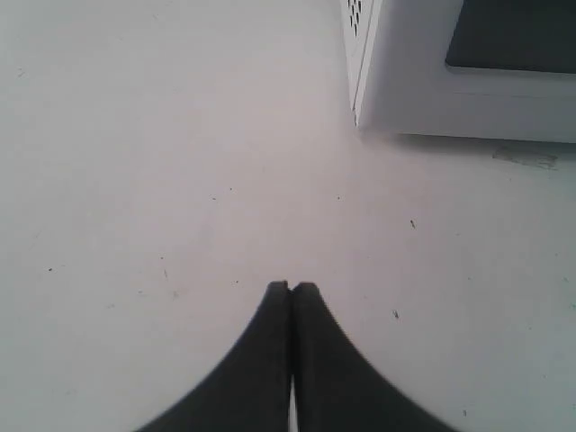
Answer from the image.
i need the depth for point [547, 284]
(in meters)
0.284

What's the range from the camera to point [276, 80], in meters?
0.444

How far is point [524, 276] located from point [276, 80], in meters?
0.281

Is point [524, 276] or point [93, 61] the nearer one?
point [524, 276]

the depth at point [165, 343], in meters?
0.241

depth of point [400, 127]
(in meters)
0.357

distance point [93, 61] and point [400, 127]
(in meters)
0.313

How far is point [165, 343] located from point [547, 284], in meters?
0.236

